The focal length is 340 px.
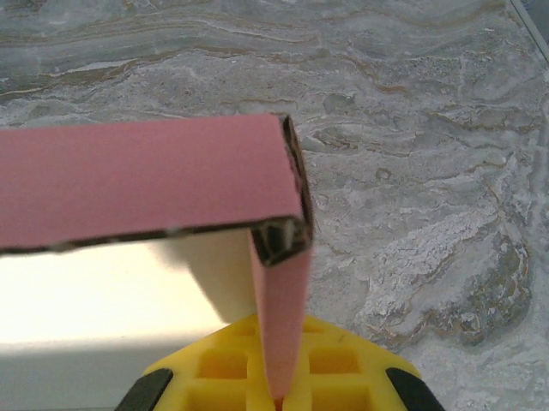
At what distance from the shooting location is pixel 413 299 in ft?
0.860

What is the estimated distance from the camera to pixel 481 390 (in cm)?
24.8

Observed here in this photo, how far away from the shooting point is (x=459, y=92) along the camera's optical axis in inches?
13.02

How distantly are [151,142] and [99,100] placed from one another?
0.267m

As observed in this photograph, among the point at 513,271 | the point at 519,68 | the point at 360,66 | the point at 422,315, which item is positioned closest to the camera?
the point at 422,315

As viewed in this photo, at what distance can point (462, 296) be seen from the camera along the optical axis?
268 millimetres

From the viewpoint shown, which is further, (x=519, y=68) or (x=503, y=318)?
(x=519, y=68)

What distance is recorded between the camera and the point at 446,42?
1.144 ft

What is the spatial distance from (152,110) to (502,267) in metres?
0.324

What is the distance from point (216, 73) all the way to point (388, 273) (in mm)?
227

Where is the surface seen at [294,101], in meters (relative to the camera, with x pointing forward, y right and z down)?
(0.302, 0.017, -0.095)

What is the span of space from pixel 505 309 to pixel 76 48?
424 millimetres

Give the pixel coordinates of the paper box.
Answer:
[146,180]

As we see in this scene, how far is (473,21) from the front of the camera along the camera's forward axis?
0.363m

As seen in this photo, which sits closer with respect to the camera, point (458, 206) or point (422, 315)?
point (422, 315)

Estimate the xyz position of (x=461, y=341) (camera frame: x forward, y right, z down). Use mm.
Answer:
(257, 144, 105)

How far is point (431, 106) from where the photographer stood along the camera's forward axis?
1.052ft

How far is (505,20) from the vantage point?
371mm
